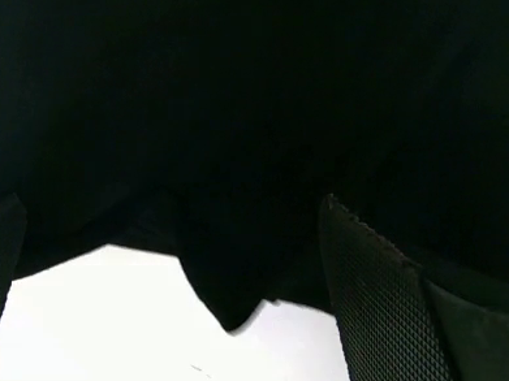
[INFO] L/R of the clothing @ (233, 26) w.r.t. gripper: right
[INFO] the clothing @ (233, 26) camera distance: 173 mm
